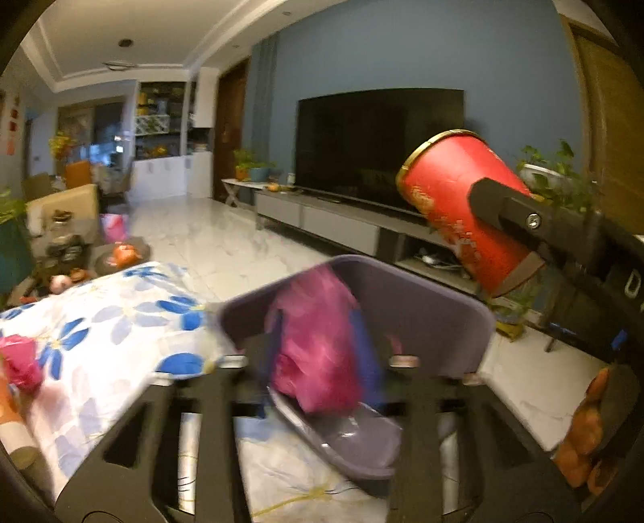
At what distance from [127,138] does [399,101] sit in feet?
14.542

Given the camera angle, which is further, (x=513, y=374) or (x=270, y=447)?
(x=513, y=374)

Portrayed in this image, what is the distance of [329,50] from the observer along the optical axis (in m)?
1.628

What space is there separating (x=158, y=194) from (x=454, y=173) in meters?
4.842

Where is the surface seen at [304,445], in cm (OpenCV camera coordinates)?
(-1.1, 13.6, 13.9)

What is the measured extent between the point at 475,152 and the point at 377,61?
6.368 feet

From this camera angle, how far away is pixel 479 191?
9.2 centimetres

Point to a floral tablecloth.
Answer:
[101, 322]

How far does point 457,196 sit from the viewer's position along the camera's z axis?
106 millimetres

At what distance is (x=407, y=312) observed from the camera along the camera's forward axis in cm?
29.7

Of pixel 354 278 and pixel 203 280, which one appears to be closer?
pixel 354 278

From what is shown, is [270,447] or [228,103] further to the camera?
[228,103]

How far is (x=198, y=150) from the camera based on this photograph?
369.6 cm

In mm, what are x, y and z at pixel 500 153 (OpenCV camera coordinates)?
(1058, -606, 1049)

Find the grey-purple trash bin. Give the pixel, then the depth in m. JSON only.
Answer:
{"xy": [442, 306], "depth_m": 0.261}

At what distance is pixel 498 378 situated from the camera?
742 millimetres

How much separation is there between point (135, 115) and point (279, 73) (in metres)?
2.981

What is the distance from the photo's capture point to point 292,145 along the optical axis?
2.264 metres

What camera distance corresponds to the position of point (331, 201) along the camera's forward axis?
1.875m

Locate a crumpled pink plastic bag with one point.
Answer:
[318, 342]
